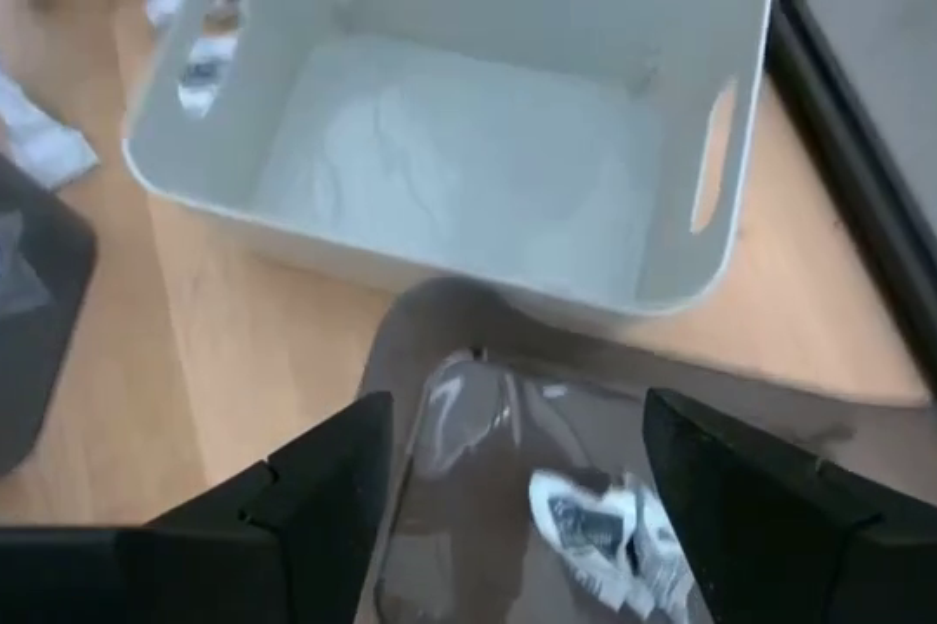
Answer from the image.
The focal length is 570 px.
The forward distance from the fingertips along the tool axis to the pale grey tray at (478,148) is 18 centimetres.
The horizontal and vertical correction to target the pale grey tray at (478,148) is 0 centimetres to the left and 4 centimetres up.
